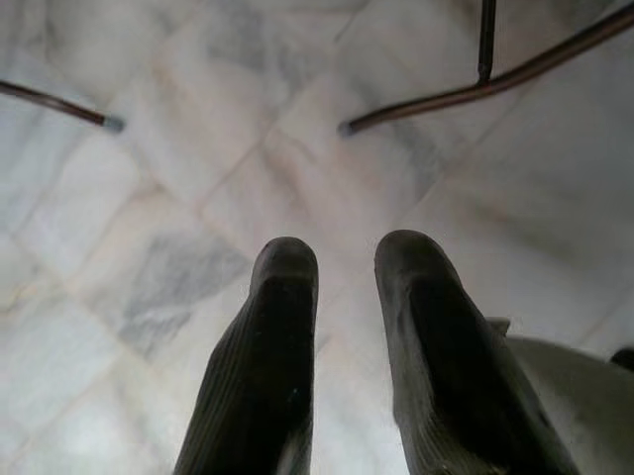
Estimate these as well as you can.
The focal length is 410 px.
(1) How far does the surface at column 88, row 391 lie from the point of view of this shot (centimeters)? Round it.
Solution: 69 centimeters
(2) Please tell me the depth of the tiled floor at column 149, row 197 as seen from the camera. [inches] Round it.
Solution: 28 inches
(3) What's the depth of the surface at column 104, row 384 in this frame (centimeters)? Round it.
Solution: 68 centimeters
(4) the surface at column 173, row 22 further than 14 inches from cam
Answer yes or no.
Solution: yes
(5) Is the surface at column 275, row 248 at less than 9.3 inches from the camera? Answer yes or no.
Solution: yes
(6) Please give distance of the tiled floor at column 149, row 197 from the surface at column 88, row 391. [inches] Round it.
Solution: 14 inches
